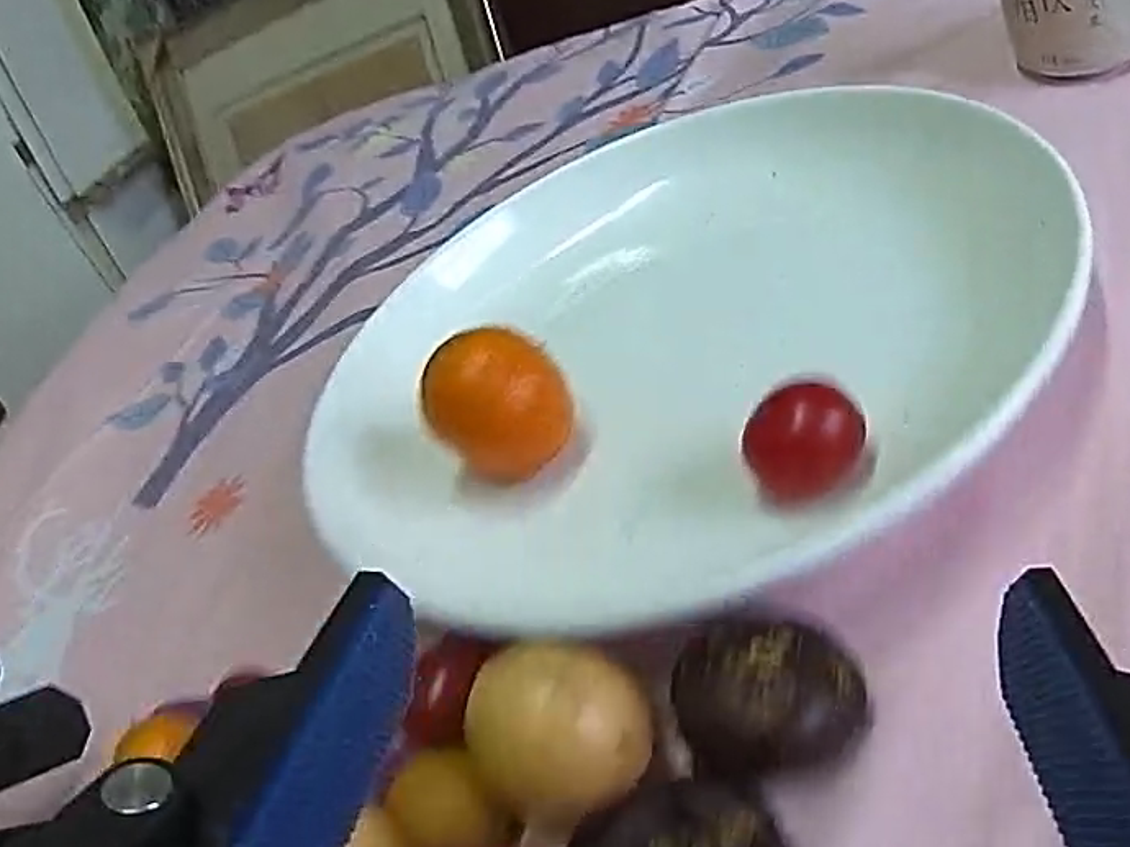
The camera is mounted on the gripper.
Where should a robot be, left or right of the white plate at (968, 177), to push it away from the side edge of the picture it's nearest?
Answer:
right
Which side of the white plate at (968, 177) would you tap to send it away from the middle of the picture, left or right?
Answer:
left
